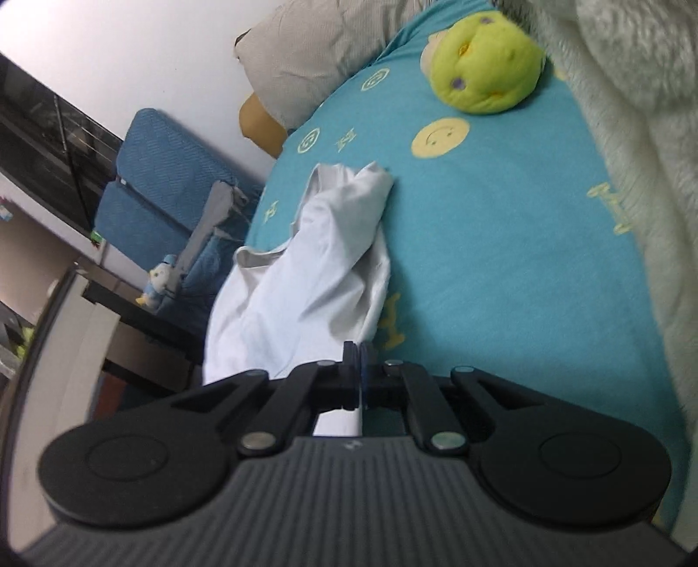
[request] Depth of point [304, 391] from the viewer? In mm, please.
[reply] Looks like 77 mm.
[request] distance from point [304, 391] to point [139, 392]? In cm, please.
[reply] It comes to 161.2 cm.
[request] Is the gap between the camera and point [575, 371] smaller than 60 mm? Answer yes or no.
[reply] No
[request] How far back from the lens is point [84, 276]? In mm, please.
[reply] Close to 617 mm.
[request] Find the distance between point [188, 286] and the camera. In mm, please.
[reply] Somewhere near 945 mm.
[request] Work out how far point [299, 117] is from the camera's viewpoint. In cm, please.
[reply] Roughly 80.1 cm.
